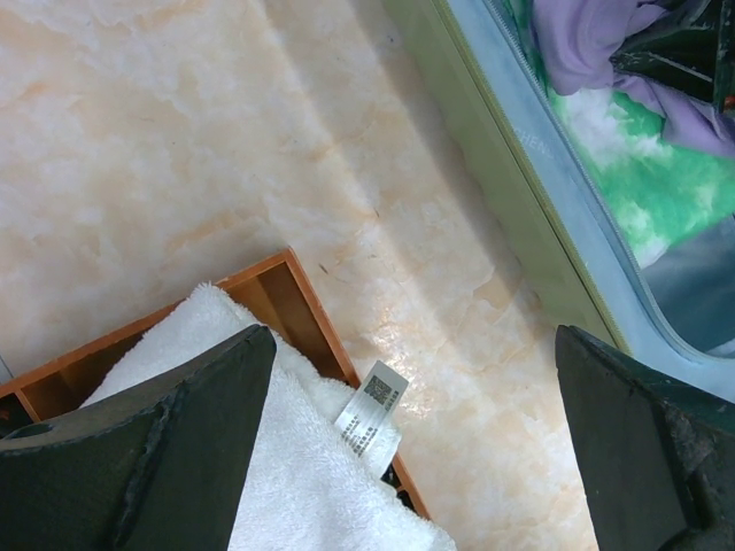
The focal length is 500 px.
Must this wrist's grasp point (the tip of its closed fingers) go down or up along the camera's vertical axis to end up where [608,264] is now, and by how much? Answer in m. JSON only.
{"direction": "up", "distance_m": 0.026}

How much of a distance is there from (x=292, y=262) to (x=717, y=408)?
0.835 feet

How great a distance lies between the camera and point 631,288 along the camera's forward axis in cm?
28.0

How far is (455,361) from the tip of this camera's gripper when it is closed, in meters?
0.24

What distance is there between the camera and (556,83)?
0.32m

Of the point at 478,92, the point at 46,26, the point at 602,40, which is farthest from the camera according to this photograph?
the point at 46,26

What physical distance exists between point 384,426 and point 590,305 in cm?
13.7

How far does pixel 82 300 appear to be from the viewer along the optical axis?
1.129ft

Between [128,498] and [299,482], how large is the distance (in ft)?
0.63

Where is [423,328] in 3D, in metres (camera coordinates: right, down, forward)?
(0.043, 0.040, 0.371)

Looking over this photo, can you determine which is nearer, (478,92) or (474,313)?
(478,92)

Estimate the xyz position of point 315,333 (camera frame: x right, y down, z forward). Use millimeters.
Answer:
(-34, 39, 335)

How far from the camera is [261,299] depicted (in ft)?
1.16

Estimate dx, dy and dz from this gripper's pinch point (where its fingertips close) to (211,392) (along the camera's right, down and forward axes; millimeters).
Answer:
(-47, 5, -40)

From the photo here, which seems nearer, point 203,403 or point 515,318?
point 203,403

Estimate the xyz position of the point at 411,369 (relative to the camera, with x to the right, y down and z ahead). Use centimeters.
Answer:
(3.4, 7.0, 37.2)

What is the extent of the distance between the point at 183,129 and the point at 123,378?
0.17 metres

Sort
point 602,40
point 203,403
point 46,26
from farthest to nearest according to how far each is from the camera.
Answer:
point 46,26 → point 602,40 → point 203,403

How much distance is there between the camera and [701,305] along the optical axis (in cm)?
38.1

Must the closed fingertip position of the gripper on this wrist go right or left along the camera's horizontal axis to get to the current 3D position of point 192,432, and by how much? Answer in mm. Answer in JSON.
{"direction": "left", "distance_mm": 47}

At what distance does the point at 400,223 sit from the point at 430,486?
0.663 feet

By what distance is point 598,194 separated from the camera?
0.909 ft

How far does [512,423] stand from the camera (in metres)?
0.38

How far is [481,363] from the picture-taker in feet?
1.24

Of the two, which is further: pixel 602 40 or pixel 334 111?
pixel 334 111

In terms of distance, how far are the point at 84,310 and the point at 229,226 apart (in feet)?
0.35

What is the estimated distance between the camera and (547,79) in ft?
1.06
